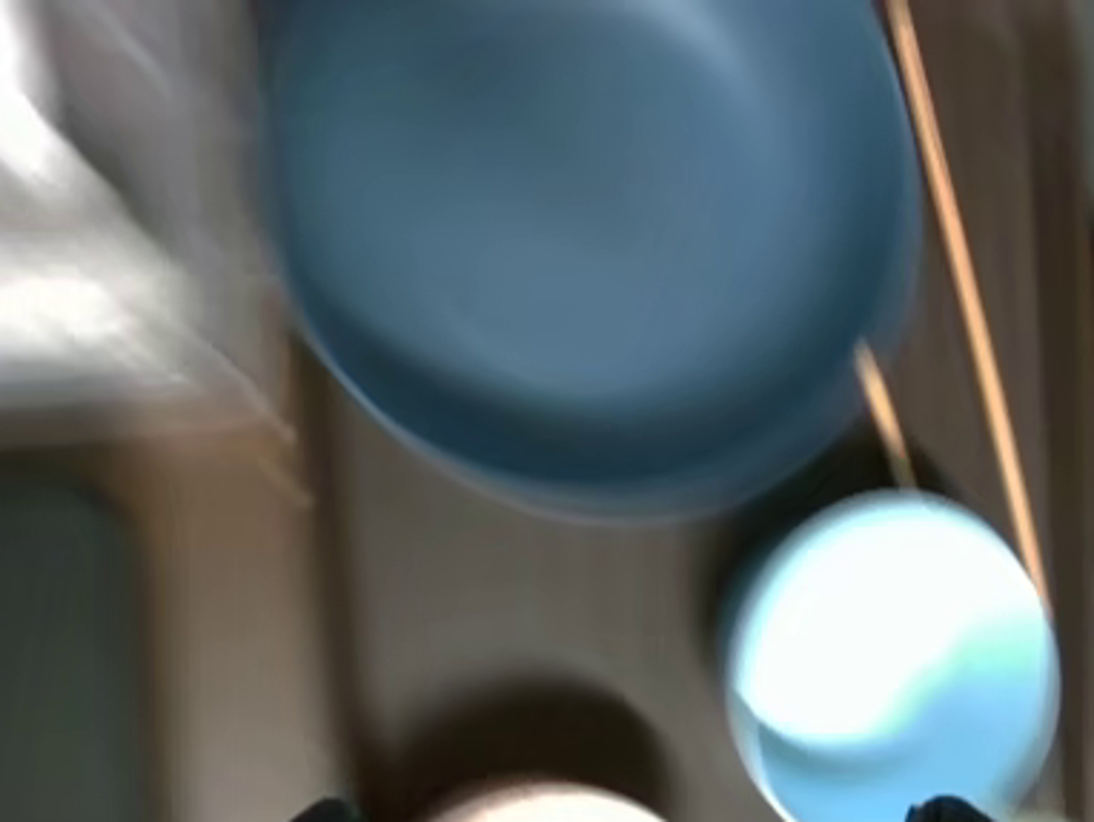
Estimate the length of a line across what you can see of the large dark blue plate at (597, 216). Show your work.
Physical span ~ 19.1 cm
Edges: (282, 257), (915, 257)
Span in the image = 915 - 282 = 633 px
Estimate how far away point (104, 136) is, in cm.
27.3
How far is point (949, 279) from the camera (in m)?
0.358
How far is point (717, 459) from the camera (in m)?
0.303
